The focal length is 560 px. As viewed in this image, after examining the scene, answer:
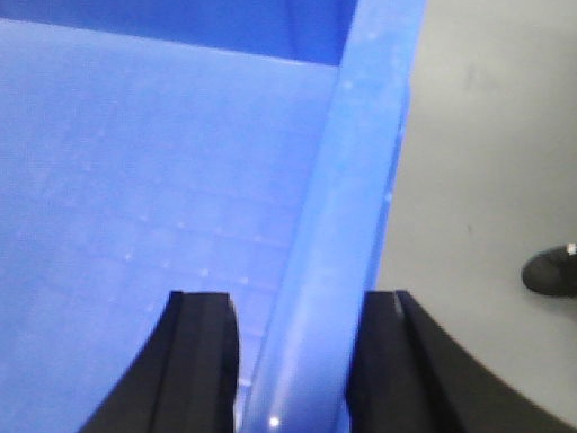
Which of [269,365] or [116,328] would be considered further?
[116,328]

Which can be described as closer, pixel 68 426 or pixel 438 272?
pixel 68 426

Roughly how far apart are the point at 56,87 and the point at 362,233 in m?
0.276

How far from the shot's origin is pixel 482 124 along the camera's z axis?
1.358 m

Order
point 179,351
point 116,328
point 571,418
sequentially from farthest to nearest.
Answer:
point 571,418 → point 116,328 → point 179,351

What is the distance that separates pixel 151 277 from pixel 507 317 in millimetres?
1049

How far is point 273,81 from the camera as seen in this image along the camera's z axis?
32.3 cm

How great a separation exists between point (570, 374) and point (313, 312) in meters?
1.193

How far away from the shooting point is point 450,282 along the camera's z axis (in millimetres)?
1185

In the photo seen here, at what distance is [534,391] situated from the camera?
109.5 cm

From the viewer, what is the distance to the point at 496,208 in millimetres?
1245

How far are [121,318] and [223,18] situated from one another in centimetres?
17.2

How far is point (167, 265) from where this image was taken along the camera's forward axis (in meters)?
0.268

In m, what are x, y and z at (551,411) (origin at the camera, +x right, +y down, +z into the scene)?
(0.477, 0.351, 1.048)

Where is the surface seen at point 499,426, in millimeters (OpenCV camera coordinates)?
(27, 26, 73)

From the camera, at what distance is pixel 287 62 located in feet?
1.073

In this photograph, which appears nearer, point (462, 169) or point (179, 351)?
point (179, 351)

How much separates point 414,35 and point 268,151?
15.1 centimetres

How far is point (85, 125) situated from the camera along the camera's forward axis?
12.59 inches

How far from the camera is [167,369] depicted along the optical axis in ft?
0.297

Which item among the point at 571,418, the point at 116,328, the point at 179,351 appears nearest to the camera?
the point at 179,351

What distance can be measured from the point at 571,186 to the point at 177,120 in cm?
119.5

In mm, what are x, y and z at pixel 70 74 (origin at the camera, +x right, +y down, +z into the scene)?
(-131, -85, 333)
